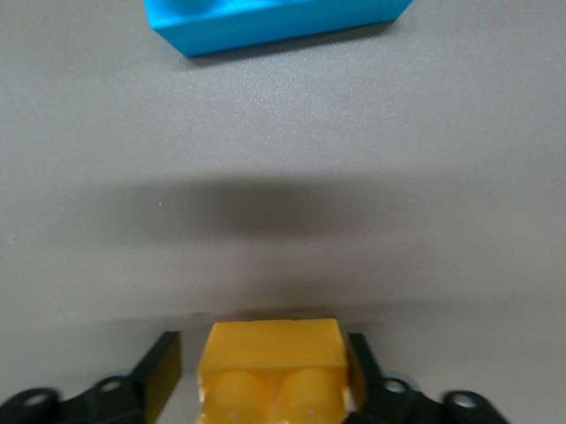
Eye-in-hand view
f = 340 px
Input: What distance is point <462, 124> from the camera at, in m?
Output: About 0.153 m.
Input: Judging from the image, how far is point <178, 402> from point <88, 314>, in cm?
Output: My estimate is 6.6 cm.
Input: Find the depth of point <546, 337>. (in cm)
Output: 17.8 cm, roughly.
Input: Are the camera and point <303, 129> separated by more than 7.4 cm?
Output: Yes
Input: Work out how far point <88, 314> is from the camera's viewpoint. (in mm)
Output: The depth is 171 mm.
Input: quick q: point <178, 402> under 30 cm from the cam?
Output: Yes
